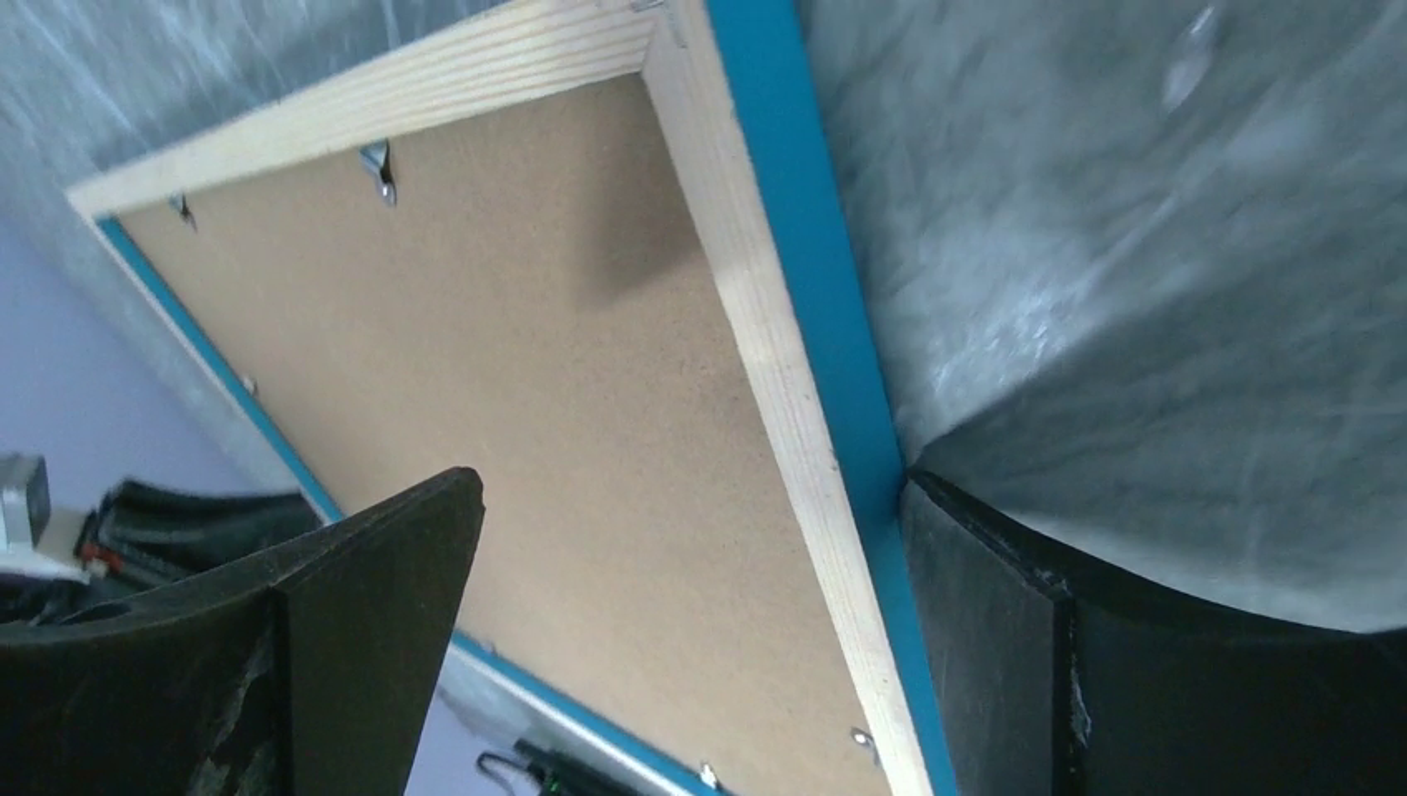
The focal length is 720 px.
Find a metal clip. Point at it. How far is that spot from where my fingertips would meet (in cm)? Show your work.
Where the fingertips would meet: pixel (688, 485), depth: about 14.9 cm
Metal clip: pixel (379, 150), depth: about 18.5 cm
Ahead = object depth - fingertip depth = 18.5 - 14.9 = 3.6 cm
Right of the fingertips: about -8.1 cm
Down from the fingertips: about -8.2 cm
Straight-line distance = sqrt(ahead^2 + right^2 + down^2) = sqrt(3.6^2 + (-8.1)^2 + (-8.2)^2) = 12.1 cm
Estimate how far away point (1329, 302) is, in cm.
8.9
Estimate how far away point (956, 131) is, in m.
0.104
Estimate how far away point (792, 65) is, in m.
0.109
